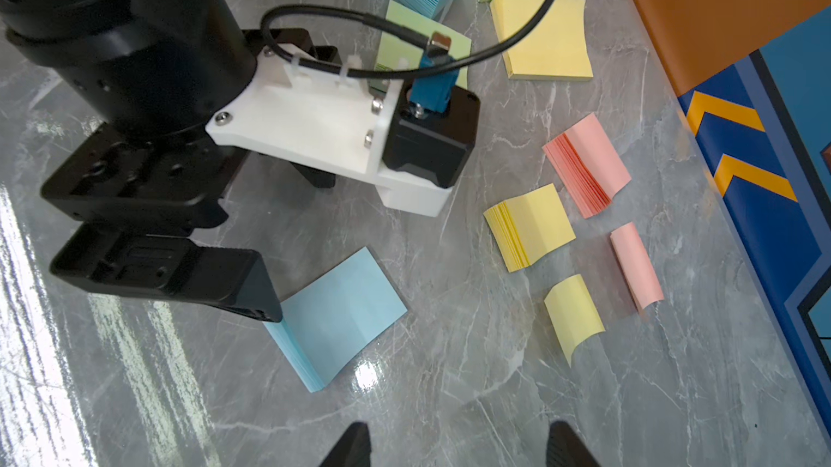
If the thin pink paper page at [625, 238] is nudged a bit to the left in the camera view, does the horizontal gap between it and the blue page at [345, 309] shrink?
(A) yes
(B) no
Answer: A
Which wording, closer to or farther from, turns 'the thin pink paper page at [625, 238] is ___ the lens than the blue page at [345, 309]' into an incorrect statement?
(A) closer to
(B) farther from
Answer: A
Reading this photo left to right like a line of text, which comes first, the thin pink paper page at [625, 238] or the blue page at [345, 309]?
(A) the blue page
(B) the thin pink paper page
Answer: A
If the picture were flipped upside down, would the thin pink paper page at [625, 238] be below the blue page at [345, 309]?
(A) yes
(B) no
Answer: A
